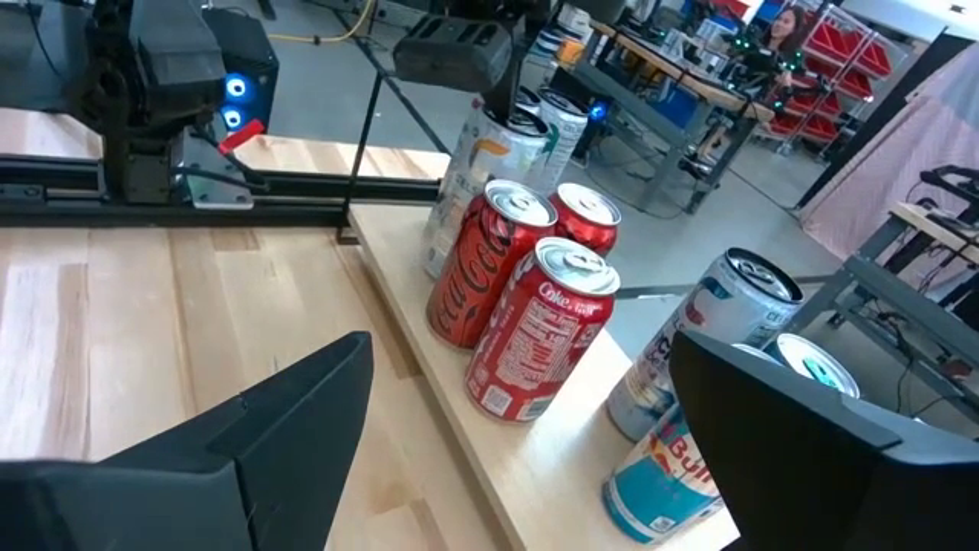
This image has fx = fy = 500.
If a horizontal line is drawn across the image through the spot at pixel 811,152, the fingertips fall below it.
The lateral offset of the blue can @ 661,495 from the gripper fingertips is 3.6 inches to the right.
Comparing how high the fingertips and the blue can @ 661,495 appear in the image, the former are higher.
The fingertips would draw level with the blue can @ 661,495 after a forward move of 5.1 inches.
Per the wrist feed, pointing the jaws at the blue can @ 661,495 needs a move down.
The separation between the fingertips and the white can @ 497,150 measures 11.3 inches.
